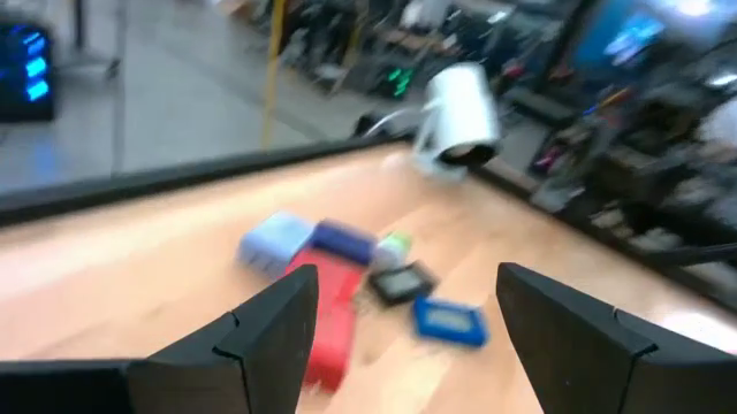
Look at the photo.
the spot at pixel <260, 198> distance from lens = 16.4 in.
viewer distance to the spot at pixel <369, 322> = 12.2 in.
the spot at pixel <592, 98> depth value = 41.7 in.
